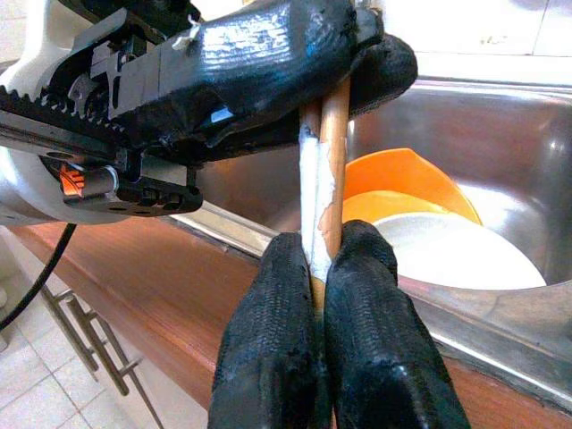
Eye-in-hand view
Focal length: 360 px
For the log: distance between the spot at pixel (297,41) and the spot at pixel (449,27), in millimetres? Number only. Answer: 568
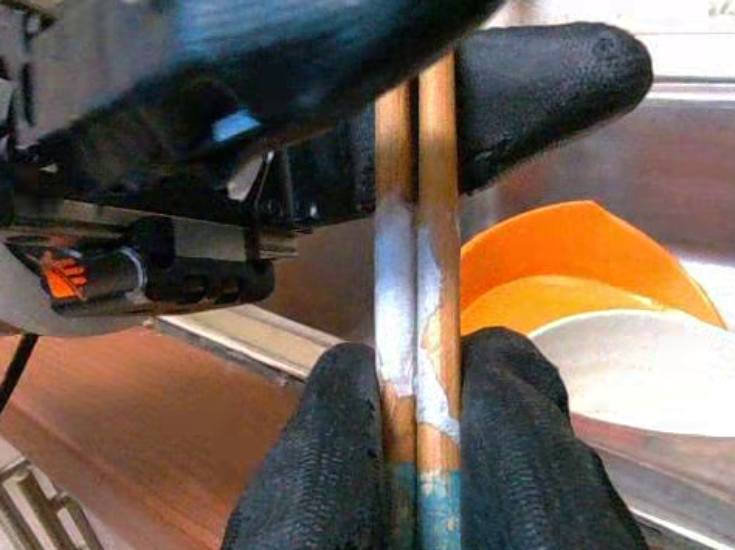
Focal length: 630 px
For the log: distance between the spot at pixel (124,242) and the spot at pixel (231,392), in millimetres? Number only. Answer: 147
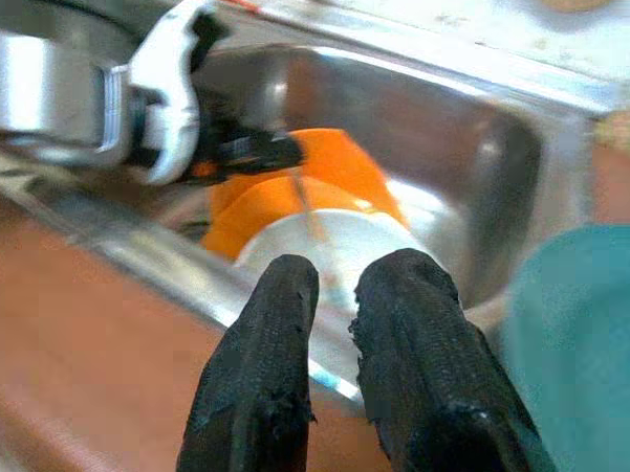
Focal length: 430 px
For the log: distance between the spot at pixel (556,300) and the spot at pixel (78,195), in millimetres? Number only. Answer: 242
